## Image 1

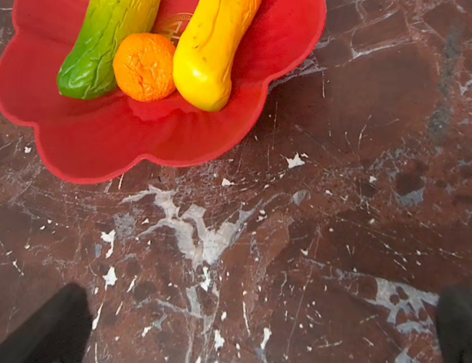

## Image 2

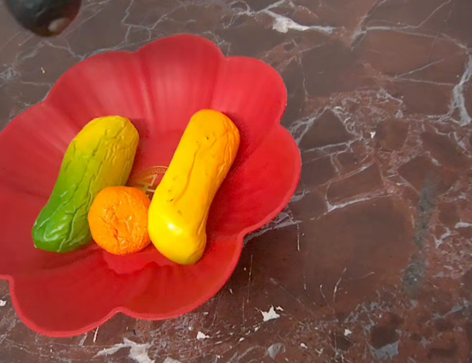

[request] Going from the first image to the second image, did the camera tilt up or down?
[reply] up
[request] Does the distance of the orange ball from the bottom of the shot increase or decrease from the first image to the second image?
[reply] decrease
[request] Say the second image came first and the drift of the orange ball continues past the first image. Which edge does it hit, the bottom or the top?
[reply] the top
